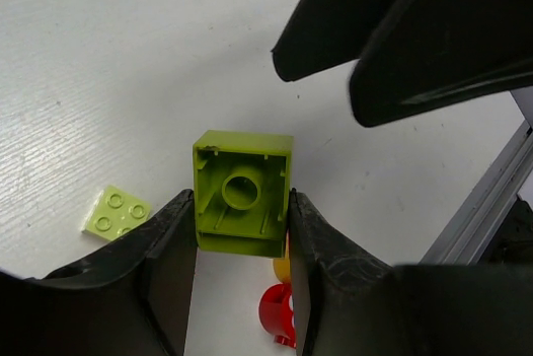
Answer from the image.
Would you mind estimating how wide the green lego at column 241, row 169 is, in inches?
Something like 1.2 in.
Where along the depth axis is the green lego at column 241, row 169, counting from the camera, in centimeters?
I'd say 13.0 cm.
